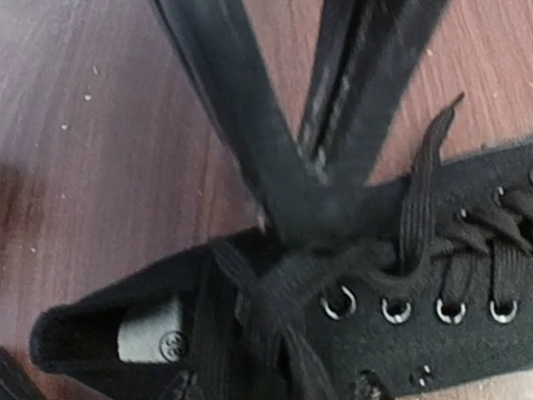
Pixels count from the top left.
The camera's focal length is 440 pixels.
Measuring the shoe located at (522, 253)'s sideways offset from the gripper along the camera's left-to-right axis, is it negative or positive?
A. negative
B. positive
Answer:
B
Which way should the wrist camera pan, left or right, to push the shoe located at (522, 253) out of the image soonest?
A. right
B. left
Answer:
B
